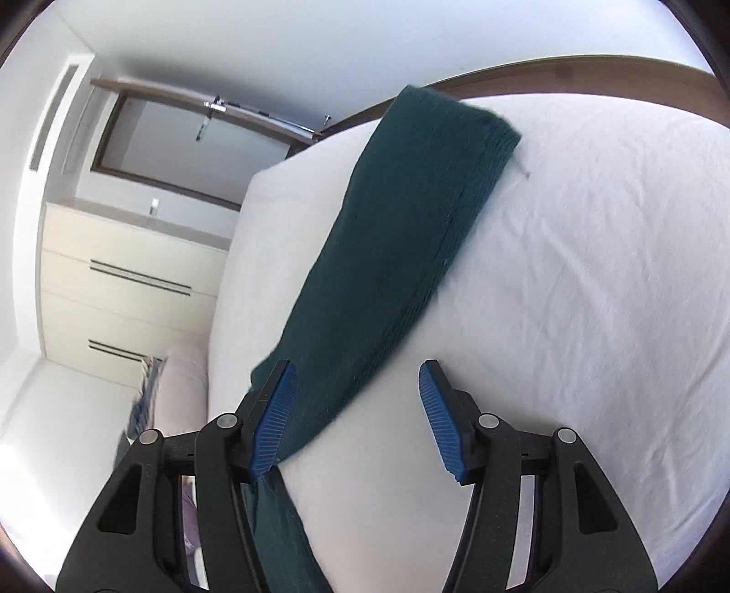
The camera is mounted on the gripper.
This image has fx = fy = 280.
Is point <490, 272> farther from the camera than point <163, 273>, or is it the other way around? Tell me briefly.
Between point <490, 272> and point <163, 273>, the one lying at greater depth is point <163, 273>.
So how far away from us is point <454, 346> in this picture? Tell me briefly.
Along the camera's viewing axis, point <454, 346> is 14.0 centimetres out.
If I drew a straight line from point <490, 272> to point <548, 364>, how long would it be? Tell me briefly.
Straight-line distance, point <490, 272> to point <548, 364>: 5.2 centimetres.
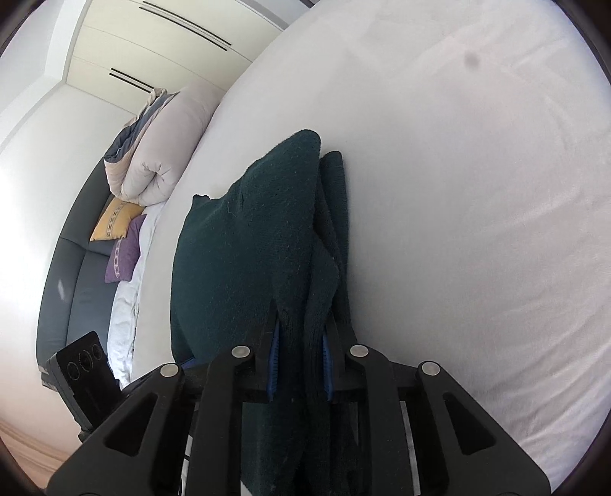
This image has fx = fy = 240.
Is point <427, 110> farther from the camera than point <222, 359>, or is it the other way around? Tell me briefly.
Between point <427, 110> and point <222, 359>, the one lying at greater depth is point <427, 110>.
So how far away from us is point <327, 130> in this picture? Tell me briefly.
Along the camera's viewing axis, point <327, 130> is 26.6 centimetres out.
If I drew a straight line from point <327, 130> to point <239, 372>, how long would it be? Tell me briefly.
Straight-line distance, point <327, 130> to point <239, 372>: 27.6 centimetres.
